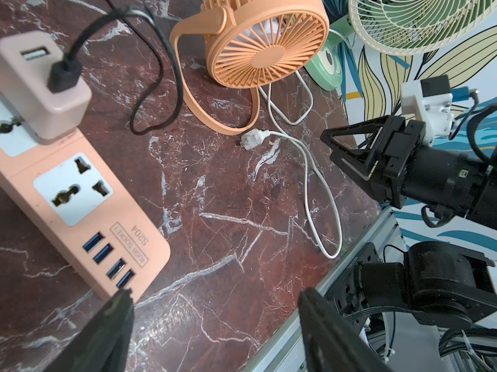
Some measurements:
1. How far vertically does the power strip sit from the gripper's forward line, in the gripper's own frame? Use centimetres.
up by 1.0 cm
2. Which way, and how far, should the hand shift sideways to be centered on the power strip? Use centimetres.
left by 9.6 cm
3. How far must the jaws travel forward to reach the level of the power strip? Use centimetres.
6.6 cm
